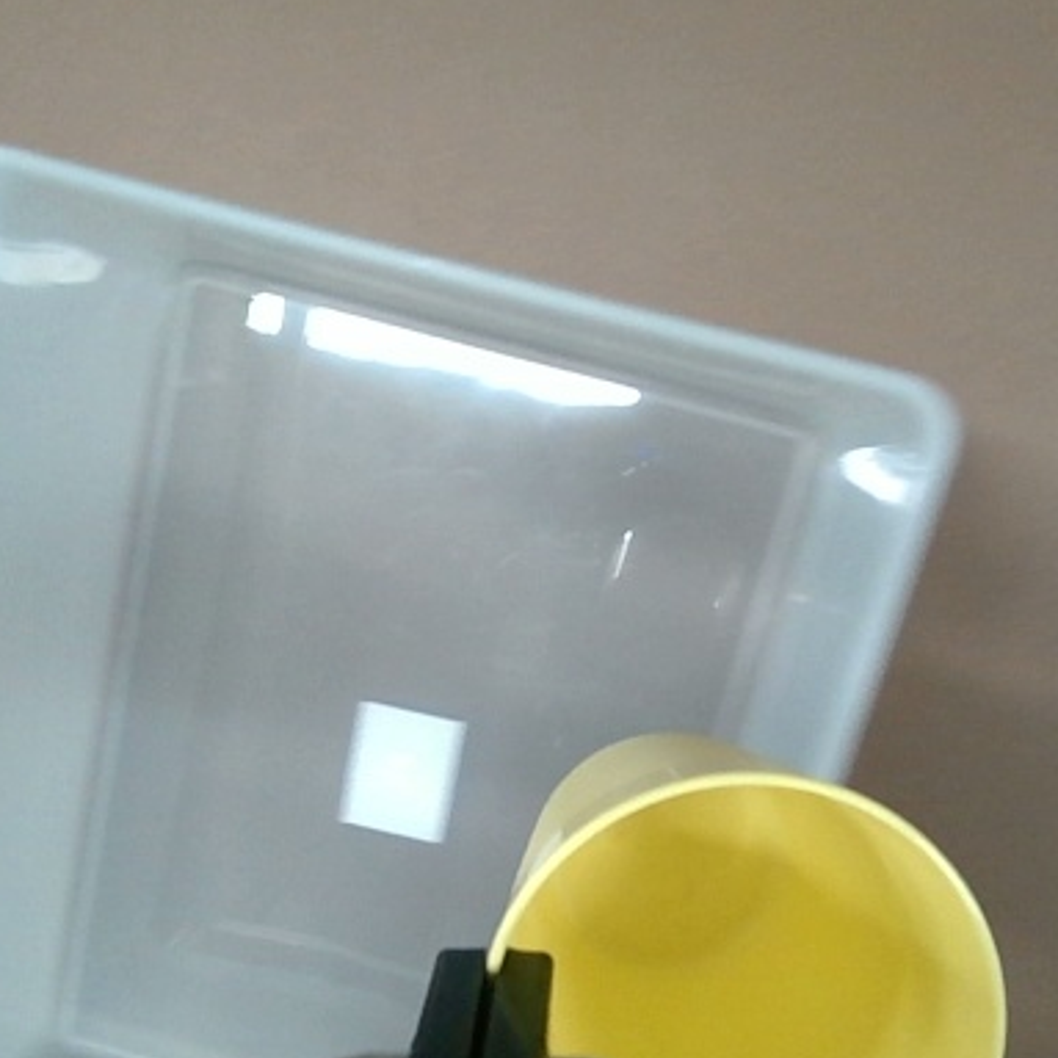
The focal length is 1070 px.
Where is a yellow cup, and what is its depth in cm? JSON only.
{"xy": [761, 937], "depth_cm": 22.8}
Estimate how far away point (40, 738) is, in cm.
34.9
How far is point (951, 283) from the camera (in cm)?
32.8
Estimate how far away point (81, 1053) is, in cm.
40.9
